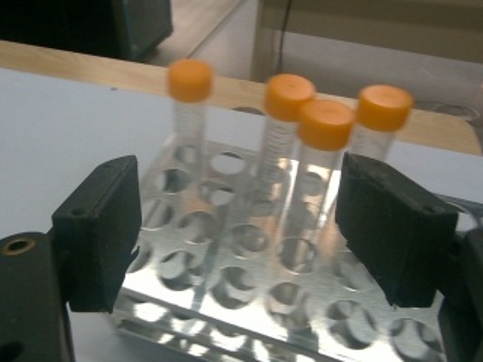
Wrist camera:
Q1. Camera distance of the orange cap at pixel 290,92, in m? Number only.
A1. 0.136

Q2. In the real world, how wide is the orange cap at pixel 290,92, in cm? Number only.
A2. 1.7

